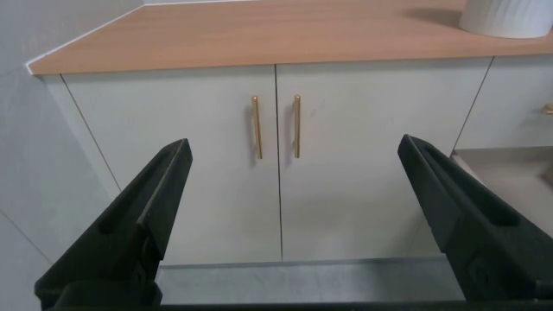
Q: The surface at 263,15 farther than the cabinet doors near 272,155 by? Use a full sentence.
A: Behind the cabinet doors near 272,155, at a greater camera distance, sits the surface at 263,15, by 0.112 m.
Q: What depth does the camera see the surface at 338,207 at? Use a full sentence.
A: In this image, the depth of the surface at 338,207 is roughly 0.768 m.
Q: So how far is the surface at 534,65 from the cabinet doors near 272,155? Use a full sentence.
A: Going straight from the surface at 534,65 to the cabinet doors near 272,155 covers 0.539 m.
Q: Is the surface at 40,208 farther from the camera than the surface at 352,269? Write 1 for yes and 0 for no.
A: 0
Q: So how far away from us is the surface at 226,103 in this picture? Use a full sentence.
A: The surface at 226,103 appears at a camera distance of 0.560 m.
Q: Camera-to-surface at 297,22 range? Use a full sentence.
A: In this image, the depth of the surface at 297,22 is roughly 0.696 m.
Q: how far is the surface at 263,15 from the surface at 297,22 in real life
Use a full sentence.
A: The straight-line distance between the surface at 297,22 and the surface at 263,15 is 0.120 m.
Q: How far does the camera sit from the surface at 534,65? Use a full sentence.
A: From the lens, the surface at 534,65 is about 0.522 m away.
